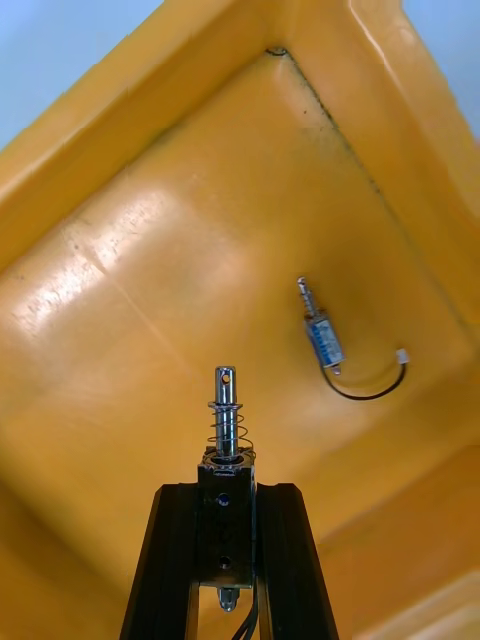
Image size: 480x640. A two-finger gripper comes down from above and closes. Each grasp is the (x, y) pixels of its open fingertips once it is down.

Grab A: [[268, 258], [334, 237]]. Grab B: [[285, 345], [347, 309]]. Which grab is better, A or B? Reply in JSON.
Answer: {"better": "B", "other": "misses"}

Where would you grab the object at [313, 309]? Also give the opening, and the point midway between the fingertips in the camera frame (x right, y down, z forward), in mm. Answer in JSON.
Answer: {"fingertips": [[287, 332], [341, 309]], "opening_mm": 35, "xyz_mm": [50, 6, 233]}

